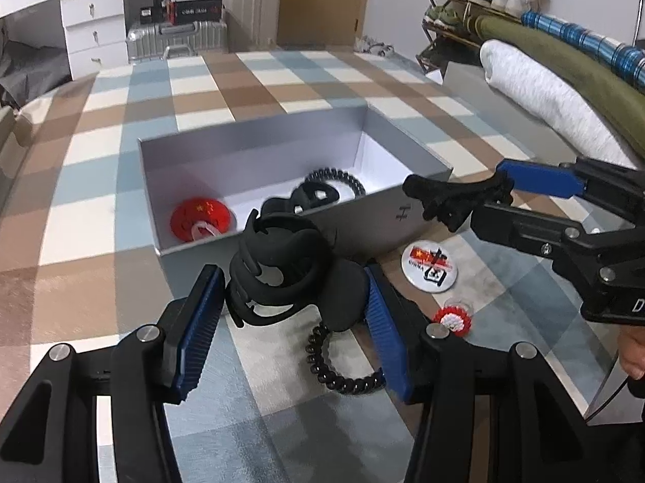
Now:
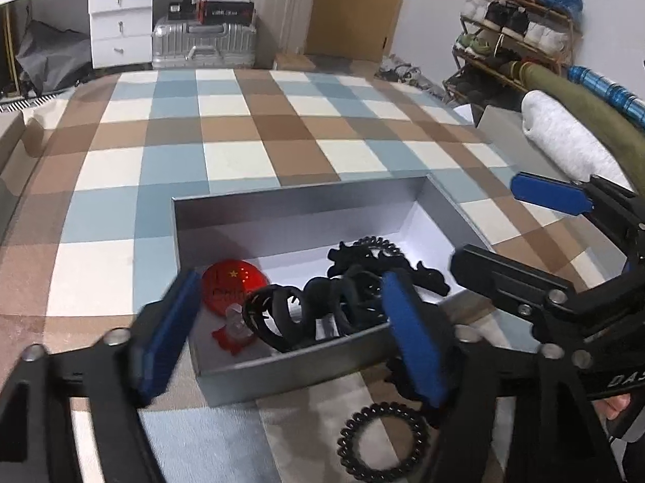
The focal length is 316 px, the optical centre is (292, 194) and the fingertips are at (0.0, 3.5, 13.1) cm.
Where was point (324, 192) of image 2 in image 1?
[274, 125]
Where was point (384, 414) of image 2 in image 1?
[351, 325]
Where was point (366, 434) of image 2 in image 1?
[334, 340]
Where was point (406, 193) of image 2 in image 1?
[352, 123]
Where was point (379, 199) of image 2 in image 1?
[328, 131]
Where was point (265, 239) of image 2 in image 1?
[228, 176]
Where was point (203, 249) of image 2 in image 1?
[172, 189]
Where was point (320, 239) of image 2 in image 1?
[279, 174]
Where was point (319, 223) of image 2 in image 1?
[276, 158]
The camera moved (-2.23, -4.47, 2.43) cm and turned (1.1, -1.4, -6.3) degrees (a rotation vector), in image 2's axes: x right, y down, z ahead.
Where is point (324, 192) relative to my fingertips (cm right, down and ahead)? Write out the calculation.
In image 1: (274, 125)
Lens distortion: small
With the camera's turn undone = (274, 125) rotated by (-1.1, 1.4, 6.3) degrees = (289, 130)
Shift in y = 130 - 192 = -62 px
Pixels from centre = 130 - 194 = -64 px
Depth = (focal length * move down - pixels from centre * move ahead) / shift = (316 * (-4.47) - (-64) * 2.43) / (-62) = (-1412.52 - (-155.52)) / (-62) = -1257 / (-62) = 20.3 cm
Right of the camera = (x - centre x) * depth / focal length = (324 - 292) * 20.3 / 316 = 2.1 cm
Down from the camera = (y - centre y) * depth / focal length = (192 - 194) * 20.3 / 316 = -0.1 cm
Offset = (right, down, depth) - fingertips = (2.1, -0.1, 20.3) - (0.0, 3.5, 13.1) = (2.1, -3.6, 7.2) cm
Is that point where the fingertips would close? no
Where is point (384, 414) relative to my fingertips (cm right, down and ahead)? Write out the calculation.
In image 1: (351, 325)
Lens distortion: too large to triangulate
Depth by eye: about 14.1 cm
Right of the camera: about 5.2 cm
Down from the camera: about 12.4 cm
Offset = (right, down, depth) - fingertips = (5.2, 12.4, 14.1) - (0.0, 3.5, 13.1) = (5.2, 8.9, 1.0) cm
Is that point where the fingertips would close? no
